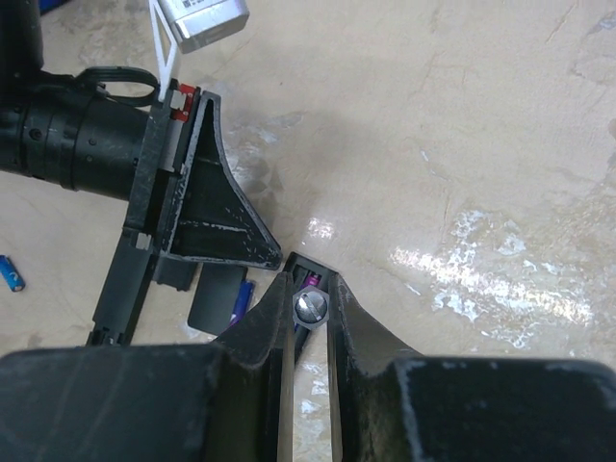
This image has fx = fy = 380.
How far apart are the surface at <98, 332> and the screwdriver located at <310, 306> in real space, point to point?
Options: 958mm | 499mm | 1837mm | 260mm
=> 260mm
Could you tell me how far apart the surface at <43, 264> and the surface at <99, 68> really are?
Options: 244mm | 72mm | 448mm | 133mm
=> 244mm
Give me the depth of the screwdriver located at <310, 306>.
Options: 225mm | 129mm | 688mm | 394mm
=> 129mm
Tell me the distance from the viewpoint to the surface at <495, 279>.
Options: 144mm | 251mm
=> 251mm
